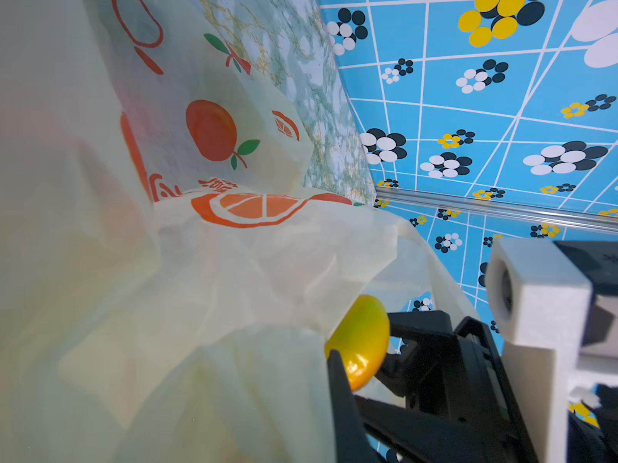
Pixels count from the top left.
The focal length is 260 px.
Estimate the distance that separates the spot at pixel (526,22) and the spot at pixel (346,159).
[1] 37.5 cm
[2] 55.2 cm
[3] 81.2 cm
[4] 25.5 cm
[1] 37.5 cm
How much deeper does the spot at pixel (614,118) sit in the image than the spot at pixel (231,139)?
[1] 21.2 cm
[2] 35.0 cm
[1] 21.2 cm
I'd like to know the distance between the spot at pixel (419,42) and the spot at pixel (522,212).
[1] 39.3 cm
[2] 60.0 cm
[2] 60.0 cm
Tell me whether the spot at pixel (487,65) is closer to the camera than the spot at pixel (346,159).
[1] No
[2] Yes
[2] Yes
Measured from the camera, is the spot at pixel (419,42) farther than the spot at pixel (522,212)?
[1] Yes
[2] No
[2] No
How far from the camera would you say the spot at pixel (526,22) is?
[1] 54.9 cm
[2] 23.3 cm
[3] 35.7 cm
[4] 84.2 cm
[3] 35.7 cm
Please compute the straight-line distance between the spot at pixel (614,118) and the spot at pixel (487,65).
[1] 12.5 cm
[2] 26.0 cm
[2] 26.0 cm
